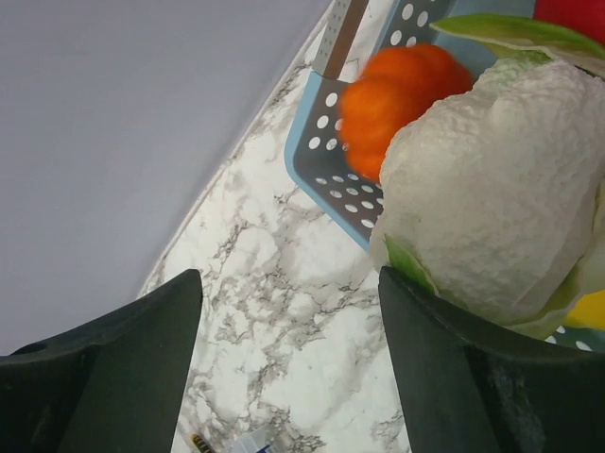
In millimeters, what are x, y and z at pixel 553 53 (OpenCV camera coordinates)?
(76, -54, 112)

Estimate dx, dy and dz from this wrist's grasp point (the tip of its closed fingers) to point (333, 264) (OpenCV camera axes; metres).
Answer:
(0.032, 0.014, 0.195)

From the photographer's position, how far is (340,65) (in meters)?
0.21

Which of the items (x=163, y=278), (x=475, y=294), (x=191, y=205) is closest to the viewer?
(x=475, y=294)

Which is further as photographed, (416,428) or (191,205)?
(191,205)

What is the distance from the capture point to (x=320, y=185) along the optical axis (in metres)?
0.24

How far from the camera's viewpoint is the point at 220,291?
0.51 m

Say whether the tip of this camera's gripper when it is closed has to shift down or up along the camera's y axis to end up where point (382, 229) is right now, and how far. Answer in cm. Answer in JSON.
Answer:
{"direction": "up", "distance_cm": 1.9}

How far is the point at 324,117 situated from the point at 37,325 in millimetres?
733

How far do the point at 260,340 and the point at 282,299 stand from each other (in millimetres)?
77

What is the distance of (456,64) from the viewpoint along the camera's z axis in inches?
7.66

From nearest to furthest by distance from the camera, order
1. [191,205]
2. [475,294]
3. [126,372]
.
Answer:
[126,372] → [475,294] → [191,205]

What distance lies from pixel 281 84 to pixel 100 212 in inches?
10.93

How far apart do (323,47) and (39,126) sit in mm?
256

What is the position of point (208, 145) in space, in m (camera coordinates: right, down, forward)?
(-0.112, -0.096, 0.431)

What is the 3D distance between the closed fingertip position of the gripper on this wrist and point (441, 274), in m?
0.06

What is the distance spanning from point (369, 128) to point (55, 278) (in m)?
0.57

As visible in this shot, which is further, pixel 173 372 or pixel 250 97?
pixel 250 97

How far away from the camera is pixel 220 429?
0.56 metres

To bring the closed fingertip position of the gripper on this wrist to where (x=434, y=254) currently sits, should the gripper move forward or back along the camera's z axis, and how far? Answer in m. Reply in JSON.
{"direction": "back", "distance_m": 0.035}

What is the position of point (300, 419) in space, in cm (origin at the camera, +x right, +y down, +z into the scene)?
(-0.5, 21.4, 41.2)

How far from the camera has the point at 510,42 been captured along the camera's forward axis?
0.12 m

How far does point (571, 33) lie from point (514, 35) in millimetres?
17

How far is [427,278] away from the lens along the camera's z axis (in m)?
0.12

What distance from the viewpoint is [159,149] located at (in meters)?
0.40

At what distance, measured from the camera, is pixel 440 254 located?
112 millimetres
